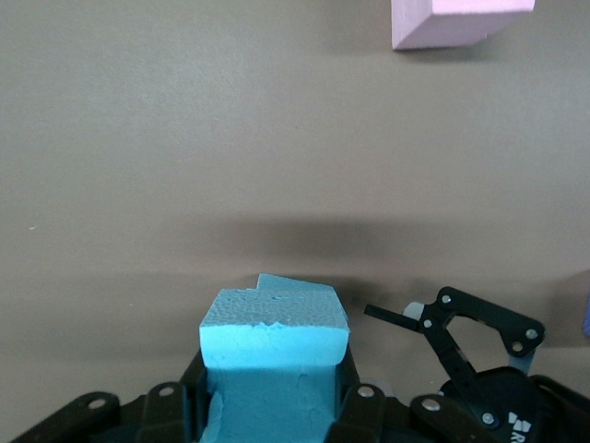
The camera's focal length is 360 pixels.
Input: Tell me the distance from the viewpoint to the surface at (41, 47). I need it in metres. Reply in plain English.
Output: The camera is 0.232 meters from the surface at (41, 47).
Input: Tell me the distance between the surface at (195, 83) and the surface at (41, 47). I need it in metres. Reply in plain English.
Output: roughly 0.100 meters
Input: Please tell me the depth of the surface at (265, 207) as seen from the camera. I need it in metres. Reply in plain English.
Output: Approximately 0.265 meters.
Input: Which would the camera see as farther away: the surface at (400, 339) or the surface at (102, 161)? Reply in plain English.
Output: Farther: the surface at (400, 339)
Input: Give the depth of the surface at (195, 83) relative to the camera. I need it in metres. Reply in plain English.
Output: Maybe 0.245 meters.
